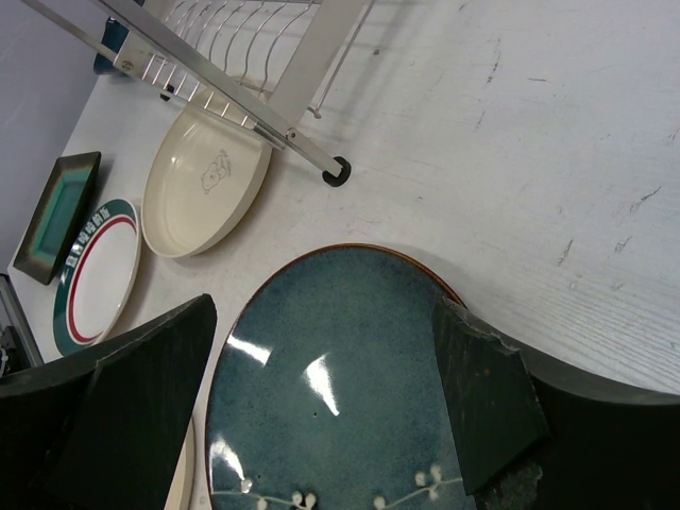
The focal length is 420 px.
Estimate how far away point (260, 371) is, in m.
0.298
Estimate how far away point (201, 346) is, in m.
0.135
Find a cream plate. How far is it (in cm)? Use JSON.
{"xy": [208, 169], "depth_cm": 44.3}
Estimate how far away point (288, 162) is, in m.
0.372
